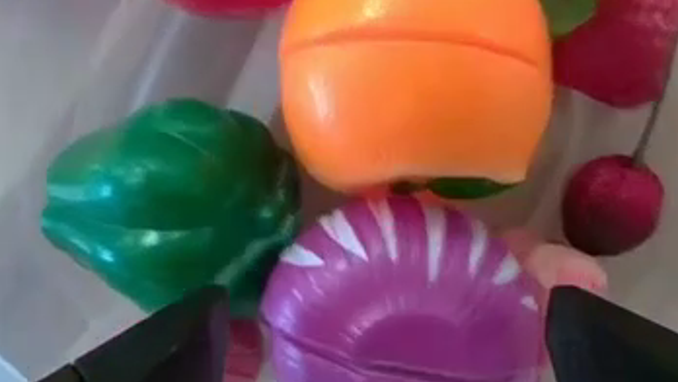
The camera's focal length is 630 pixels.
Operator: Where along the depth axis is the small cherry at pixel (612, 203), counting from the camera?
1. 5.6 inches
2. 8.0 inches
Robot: 1.
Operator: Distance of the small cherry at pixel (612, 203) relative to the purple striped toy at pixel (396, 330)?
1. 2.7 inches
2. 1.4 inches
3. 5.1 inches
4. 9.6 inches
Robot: 1.
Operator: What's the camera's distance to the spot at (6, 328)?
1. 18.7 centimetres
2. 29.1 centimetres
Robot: 1.
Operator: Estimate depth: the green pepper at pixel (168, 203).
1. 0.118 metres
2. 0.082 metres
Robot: 1.
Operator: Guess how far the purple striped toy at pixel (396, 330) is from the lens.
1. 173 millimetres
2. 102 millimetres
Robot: 2.
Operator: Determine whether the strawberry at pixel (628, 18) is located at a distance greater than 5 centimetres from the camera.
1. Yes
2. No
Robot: 1.
